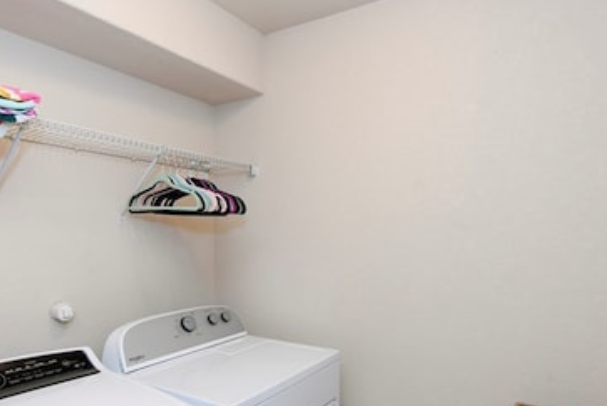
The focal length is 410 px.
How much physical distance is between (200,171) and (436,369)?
1.59m

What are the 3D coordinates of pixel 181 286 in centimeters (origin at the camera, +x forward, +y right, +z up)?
(218, -67, -46)

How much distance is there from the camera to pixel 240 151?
2.39m

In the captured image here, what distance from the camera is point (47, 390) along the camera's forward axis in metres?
1.20

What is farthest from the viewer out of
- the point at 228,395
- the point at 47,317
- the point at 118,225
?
the point at 118,225

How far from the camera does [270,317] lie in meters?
2.21

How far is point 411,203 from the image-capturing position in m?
1.88

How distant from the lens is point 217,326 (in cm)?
197

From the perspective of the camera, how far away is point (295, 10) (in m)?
2.12

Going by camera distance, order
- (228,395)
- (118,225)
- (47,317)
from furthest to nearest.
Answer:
(118,225)
(47,317)
(228,395)

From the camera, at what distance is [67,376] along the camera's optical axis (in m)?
1.30

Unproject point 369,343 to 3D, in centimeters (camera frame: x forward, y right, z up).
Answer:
(192, 31, -67)

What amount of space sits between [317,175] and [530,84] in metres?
0.95

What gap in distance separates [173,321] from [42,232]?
644mm

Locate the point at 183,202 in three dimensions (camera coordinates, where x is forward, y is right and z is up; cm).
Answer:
(209, -62, -1)

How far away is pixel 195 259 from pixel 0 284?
996 millimetres

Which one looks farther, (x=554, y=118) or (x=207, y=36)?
(x=207, y=36)

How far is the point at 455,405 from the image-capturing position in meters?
1.72

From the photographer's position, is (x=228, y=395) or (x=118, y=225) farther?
(x=118, y=225)

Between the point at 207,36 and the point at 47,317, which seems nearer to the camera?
the point at 47,317

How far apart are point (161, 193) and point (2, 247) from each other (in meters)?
0.64

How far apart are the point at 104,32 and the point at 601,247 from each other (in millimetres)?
1975

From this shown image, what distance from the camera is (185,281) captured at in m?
2.20
